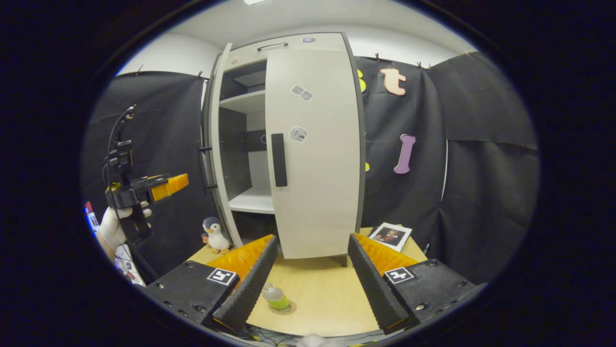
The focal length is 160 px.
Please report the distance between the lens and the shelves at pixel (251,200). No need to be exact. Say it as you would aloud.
fifty-seven centimetres
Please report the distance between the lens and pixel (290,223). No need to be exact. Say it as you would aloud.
forty-six centimetres
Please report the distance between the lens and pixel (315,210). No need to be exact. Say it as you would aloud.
forty-five centimetres
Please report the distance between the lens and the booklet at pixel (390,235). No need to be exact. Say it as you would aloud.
sixty-one centimetres
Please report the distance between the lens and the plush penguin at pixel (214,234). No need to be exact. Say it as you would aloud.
sixty-three centimetres
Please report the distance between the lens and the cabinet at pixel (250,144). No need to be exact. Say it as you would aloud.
seventy centimetres
